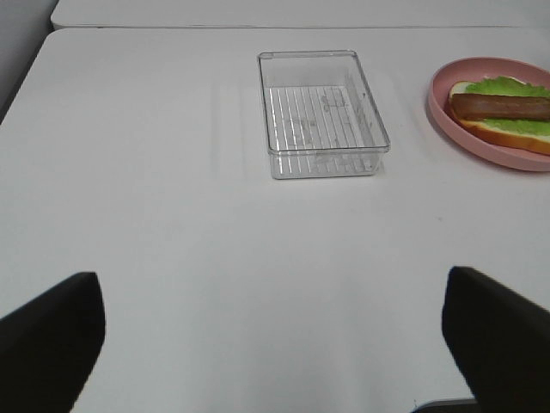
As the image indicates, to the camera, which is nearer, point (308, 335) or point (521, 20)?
point (308, 335)

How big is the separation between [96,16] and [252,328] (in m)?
0.585

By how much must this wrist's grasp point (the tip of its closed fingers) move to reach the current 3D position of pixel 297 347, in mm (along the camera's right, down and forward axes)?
(21, 102, 236)

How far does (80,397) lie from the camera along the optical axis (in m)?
0.327

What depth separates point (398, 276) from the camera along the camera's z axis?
404mm

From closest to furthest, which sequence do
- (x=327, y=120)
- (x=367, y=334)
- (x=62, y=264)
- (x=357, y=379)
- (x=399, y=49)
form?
1. (x=357, y=379)
2. (x=367, y=334)
3. (x=62, y=264)
4. (x=327, y=120)
5. (x=399, y=49)

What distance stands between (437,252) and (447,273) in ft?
0.076

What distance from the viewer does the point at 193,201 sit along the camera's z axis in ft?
1.494

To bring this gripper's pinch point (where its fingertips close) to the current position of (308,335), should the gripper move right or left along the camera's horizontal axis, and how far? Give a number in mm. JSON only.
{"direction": "right", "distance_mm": 30}

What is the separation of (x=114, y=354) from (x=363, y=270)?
23.1cm

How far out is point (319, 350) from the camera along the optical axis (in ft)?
1.168

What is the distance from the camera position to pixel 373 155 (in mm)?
464

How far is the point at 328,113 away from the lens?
56.2 centimetres

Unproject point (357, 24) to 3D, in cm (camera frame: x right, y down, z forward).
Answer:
(14.1, -27.1, 70.9)

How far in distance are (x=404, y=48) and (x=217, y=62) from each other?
29.0 cm

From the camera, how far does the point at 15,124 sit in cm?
52.6

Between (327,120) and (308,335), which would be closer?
(308,335)

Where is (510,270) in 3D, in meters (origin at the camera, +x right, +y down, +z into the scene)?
(0.228, 0.080, 0.413)

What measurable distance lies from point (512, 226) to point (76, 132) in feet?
1.663

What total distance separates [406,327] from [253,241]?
0.161m

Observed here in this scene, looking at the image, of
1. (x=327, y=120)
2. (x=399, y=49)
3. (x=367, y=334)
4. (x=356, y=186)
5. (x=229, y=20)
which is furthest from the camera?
(x=229, y=20)

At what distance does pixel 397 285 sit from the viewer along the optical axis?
0.398 metres

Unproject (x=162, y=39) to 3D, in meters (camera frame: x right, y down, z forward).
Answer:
(-0.171, -0.231, 0.663)

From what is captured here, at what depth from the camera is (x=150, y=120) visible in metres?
0.538

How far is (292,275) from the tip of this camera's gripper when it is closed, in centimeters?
28.5

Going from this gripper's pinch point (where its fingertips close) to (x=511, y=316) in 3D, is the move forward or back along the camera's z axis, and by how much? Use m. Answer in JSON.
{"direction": "back", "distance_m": 0.029}

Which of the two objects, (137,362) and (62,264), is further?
(62,264)
